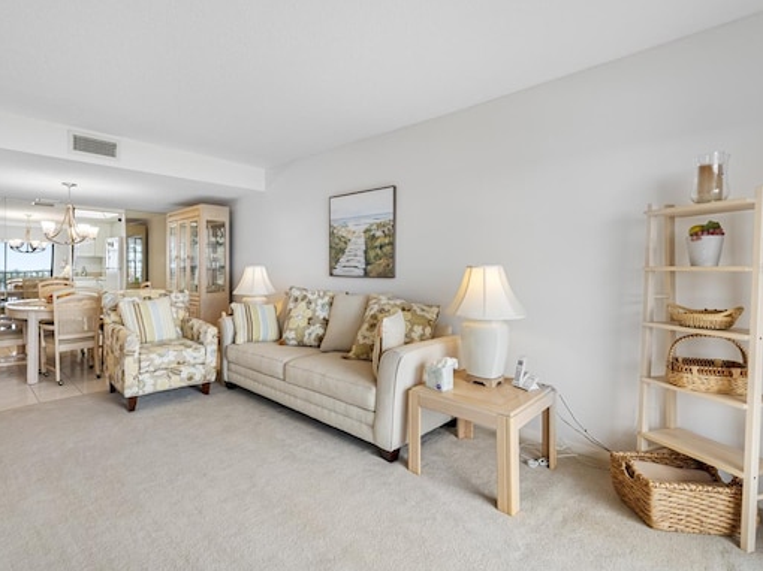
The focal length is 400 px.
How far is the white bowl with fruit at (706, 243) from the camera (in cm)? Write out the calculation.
Endpoints: (708, 220), (708, 266)
Actual size ≈ 21.6 cm
Apparent size = 266 - 220 = 46 px
Distance from the camera = focal length * actual size / apparent size = 400 * 21.6 / 46 = 187.8 cm
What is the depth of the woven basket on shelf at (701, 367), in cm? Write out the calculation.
Endpoints: (665, 365), (747, 365)
Actual size ≈ 37.8 cm
Apparent size = 747 - 665 = 82 px
Distance from the camera = focal length * actual size / apparent size = 400 * 37.8 / 82 = 184.4 cm
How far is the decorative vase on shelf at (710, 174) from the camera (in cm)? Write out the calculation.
Endpoints: (710, 152), (710, 202)
Actual size ≈ 22.9 cm
Apparent size = 202 - 152 = 50 px
Distance from the camera = focal length * actual size / apparent size = 400 * 22.9 / 50 = 183.2 cm
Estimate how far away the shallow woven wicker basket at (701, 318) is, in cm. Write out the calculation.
Endpoints: (667, 312), (741, 315)
Actual size ≈ 33.9 cm
Apparent size = sqrt((741 - 667)^2 + (315 - 312)^2) = 74 px
Distance from the camera = focal length * actual size / apparent size = 400 * 33.9 / 74 = 183.2 cm
